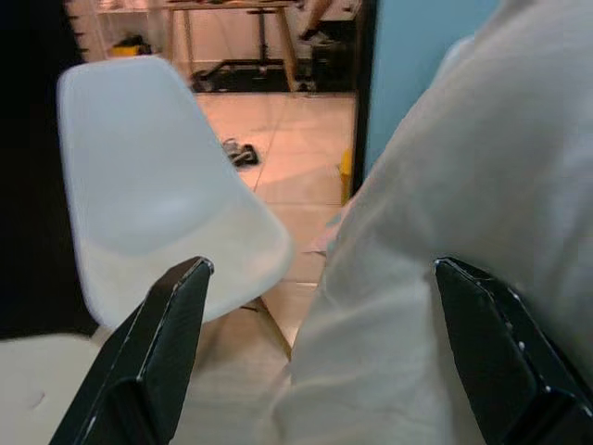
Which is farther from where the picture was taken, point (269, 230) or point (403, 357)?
point (269, 230)

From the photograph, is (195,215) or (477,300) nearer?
(477,300)

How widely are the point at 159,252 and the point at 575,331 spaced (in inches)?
33.32

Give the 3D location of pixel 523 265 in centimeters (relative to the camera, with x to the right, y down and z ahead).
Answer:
(5.1, 1.0, 8.7)

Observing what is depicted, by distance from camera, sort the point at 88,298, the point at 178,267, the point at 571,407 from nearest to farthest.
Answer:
the point at 571,407, the point at 178,267, the point at 88,298

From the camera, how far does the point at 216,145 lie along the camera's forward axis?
89.0 cm

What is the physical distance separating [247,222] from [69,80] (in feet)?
1.587

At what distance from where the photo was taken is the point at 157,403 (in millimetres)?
69

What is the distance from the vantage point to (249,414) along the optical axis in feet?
2.809

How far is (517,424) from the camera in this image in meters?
0.070

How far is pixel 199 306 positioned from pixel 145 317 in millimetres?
21

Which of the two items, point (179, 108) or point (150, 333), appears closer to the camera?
point (150, 333)

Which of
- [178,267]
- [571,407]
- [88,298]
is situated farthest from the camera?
[88,298]

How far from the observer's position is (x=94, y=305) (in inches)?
28.08

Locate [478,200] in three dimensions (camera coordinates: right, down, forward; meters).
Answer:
(0.048, -0.005, 0.103)

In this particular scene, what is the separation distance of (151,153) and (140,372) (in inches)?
34.07

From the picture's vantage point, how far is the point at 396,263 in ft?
0.416

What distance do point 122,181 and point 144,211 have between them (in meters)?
0.082

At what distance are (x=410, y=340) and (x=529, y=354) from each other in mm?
52

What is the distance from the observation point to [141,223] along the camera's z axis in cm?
86.1

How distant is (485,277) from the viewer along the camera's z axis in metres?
0.089

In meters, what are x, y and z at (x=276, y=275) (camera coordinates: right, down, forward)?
(-0.054, 0.117, 0.802)

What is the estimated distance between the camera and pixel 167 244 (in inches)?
33.46
